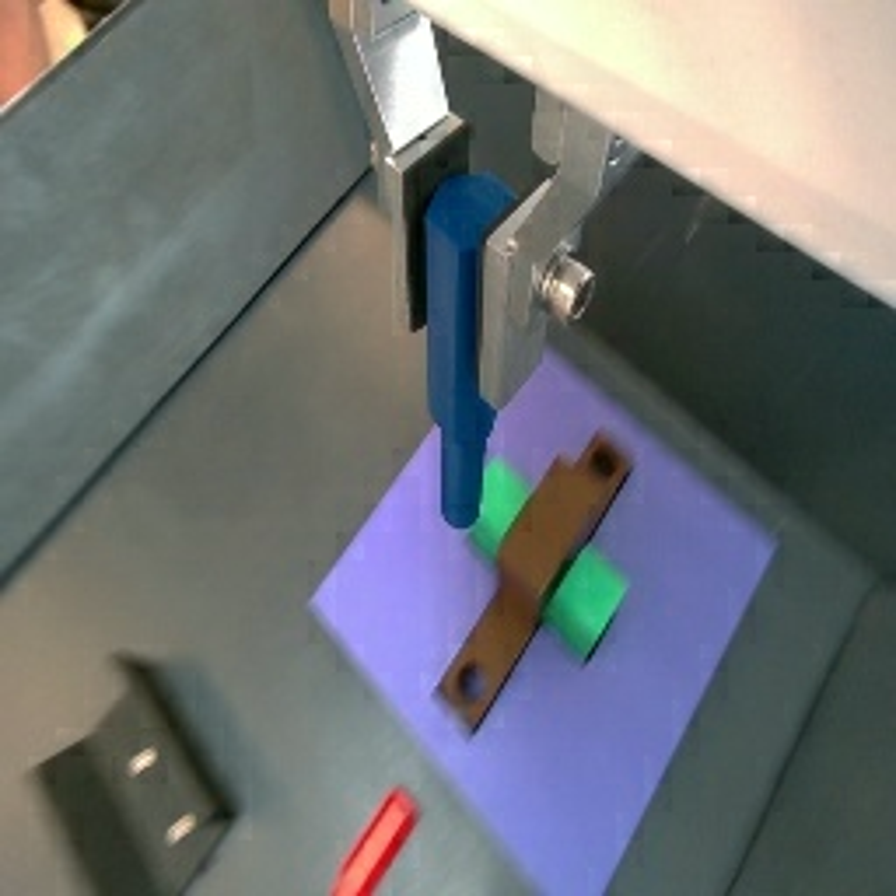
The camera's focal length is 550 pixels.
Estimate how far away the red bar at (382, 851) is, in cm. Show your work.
Real span ~ 2.5 cm
Opposite edges: (362, 839), (394, 859)
Apparent span = sqrt((394 - 362)**2 + (859 - 839)**2) = 38 px
Distance = focal length * real span / apparent span = 550 * 2.5 / 38 = 36.2 cm
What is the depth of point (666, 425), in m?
0.463
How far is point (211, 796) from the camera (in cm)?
37.8
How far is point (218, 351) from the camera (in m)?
0.532
